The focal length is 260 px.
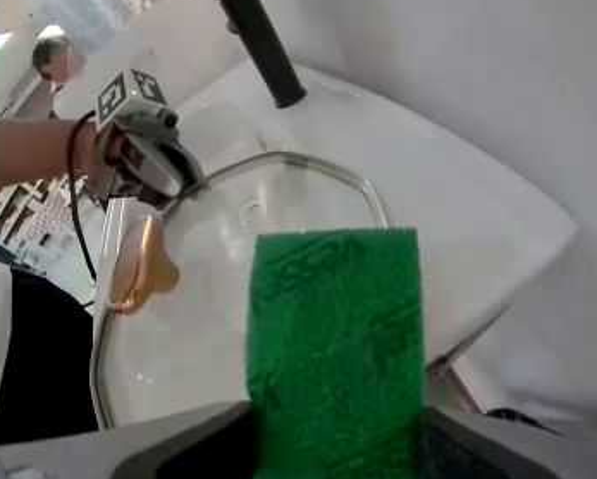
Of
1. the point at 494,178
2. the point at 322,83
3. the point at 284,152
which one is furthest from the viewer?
the point at 322,83

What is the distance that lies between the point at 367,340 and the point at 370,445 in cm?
3.8

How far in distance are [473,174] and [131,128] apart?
0.345 meters

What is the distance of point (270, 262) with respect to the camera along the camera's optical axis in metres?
0.104

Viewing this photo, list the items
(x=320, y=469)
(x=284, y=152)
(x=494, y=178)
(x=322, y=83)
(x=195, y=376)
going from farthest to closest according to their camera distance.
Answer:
(x=322, y=83) → (x=284, y=152) → (x=195, y=376) → (x=494, y=178) → (x=320, y=469)

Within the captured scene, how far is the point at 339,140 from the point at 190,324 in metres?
0.218

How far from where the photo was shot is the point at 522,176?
0.132 meters

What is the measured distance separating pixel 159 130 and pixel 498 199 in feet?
1.201

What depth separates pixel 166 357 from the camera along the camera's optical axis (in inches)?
8.33

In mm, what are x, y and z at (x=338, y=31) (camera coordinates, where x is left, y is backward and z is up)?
(-37, -261, 238)

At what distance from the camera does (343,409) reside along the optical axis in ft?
0.258

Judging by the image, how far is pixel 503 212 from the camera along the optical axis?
0.437 ft

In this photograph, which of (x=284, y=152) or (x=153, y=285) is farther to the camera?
(x=284, y=152)

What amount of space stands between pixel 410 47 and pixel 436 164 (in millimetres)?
99

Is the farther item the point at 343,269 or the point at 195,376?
the point at 195,376

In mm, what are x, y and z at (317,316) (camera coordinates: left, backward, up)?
(-7, -95, -29)

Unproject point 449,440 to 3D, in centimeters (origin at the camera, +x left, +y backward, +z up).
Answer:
(-4.0, -5.0, -5.4)

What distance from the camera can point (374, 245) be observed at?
9.8cm

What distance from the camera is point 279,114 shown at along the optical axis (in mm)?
340

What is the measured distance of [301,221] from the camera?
217mm

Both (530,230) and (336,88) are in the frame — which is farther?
(336,88)

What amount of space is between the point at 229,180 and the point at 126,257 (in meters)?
0.159

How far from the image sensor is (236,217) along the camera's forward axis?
262 mm
